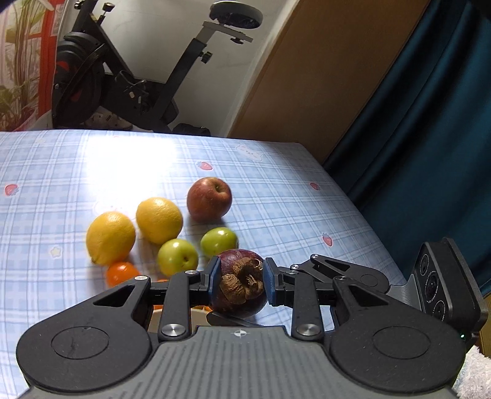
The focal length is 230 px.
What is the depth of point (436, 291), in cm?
11.9
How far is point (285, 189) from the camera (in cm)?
46.8
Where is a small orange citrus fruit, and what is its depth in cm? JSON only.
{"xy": [122, 273], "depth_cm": 19.6}
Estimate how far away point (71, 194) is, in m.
0.25
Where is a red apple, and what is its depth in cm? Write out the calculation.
Location: (209, 199)
Opposite edges: (186, 200), (232, 200)
Span in the image = 232 - 186 = 46 px
Real span ≈ 6.1 cm
Distance = focal length × real span / span in the image = 230 × 6.1 / 46 = 30.5 cm
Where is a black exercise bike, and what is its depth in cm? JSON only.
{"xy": [129, 80], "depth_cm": 68.0}
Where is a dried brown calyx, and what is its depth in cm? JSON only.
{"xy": [241, 284], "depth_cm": 14.7}
